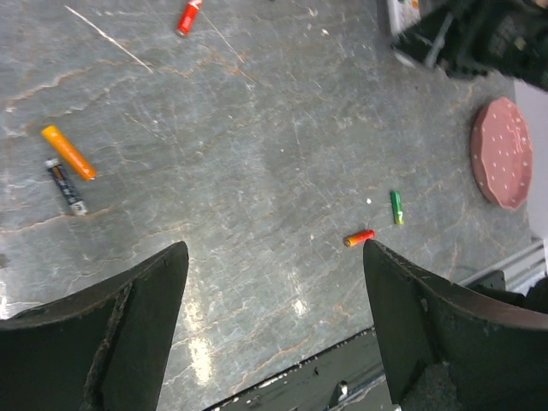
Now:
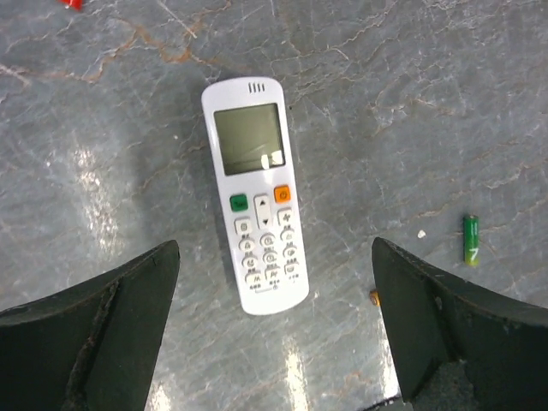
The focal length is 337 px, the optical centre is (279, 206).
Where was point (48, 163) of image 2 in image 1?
[155, 121]
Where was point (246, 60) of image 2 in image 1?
[268, 79]
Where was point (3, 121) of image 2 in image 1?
[134, 91]
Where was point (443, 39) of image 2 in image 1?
[365, 85]
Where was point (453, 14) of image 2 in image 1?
[369, 73]
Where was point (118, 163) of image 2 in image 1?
[196, 127]
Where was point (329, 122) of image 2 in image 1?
[312, 121]
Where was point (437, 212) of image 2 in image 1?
[376, 187]
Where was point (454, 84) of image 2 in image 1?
[374, 110]
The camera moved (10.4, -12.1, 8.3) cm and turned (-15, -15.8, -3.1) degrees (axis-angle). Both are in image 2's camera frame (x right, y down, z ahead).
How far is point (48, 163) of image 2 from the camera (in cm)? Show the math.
In image 1: (155, 121)
Lens distortion: small
Without the rotation = (155, 121) rotated by (15, 15.8, 3.1) degrees = (253, 22)
Disparity in x = 253 − 48 = 205 px
Pixels from centre = 253 − 279 = -26 px
Depth = (focal length × move right − pixels from centre × move ahead) ÷ disparity = (337 × 10.4 − (-26) × 8.3) ÷ 205 = (3504.8 − (-215.8)) ÷ 205 = 3720.6 ÷ 205 = 18.1 cm
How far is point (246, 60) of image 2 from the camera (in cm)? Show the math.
In image 1: (268, 79)
Lens distortion: small
Without the rotation = (268, 79) rotated by (15, 15.8, 3.1) degrees = (380, -41)
Disparity in x = 380 − 246 = 134 px
Pixels from centre = 380 − 279 = 101 px
Depth = (focal length × move right − pixels from centre × move ahead) ÷ disparity = (337 × 10.4 − 101 × 8.3) ÷ 134 = (3504.8 − 838.3) ÷ 134 = 2666.5 ÷ 134 = 19.9 cm
